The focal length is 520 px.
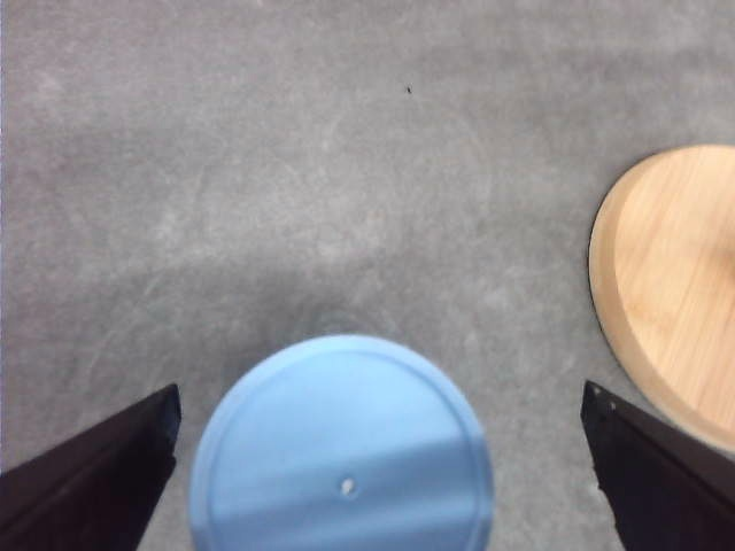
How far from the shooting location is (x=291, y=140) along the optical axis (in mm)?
239

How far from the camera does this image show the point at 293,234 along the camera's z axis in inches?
8.90

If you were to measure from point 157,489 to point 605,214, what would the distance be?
0.220m

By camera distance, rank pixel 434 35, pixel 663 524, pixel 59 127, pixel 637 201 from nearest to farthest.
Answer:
pixel 663 524, pixel 59 127, pixel 637 201, pixel 434 35

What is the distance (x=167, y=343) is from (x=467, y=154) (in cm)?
15.9

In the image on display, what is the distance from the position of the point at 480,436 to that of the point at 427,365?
0.058 ft

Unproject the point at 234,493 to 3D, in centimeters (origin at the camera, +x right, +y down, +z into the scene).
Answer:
(-2.6, 3.9, 9.3)

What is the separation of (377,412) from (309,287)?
0.125 meters

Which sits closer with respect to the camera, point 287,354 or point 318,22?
point 287,354

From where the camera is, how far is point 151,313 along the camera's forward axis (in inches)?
8.12

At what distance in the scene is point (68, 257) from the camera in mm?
207

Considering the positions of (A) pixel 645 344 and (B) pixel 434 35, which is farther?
(B) pixel 434 35

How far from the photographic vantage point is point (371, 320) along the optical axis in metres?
0.220

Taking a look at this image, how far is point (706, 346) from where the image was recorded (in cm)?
23.0

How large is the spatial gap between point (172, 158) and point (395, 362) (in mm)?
168

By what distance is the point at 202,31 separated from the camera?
9.80 inches

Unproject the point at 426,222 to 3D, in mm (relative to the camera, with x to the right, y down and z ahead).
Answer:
(20, -24, 239)

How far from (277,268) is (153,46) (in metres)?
0.121

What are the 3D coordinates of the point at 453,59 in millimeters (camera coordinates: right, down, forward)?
(36, -111, 269)

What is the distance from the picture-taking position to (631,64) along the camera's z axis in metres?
0.288

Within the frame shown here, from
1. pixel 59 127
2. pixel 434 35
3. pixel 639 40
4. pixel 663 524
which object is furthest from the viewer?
pixel 639 40

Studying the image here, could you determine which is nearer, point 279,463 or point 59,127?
point 279,463

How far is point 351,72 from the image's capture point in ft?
0.840
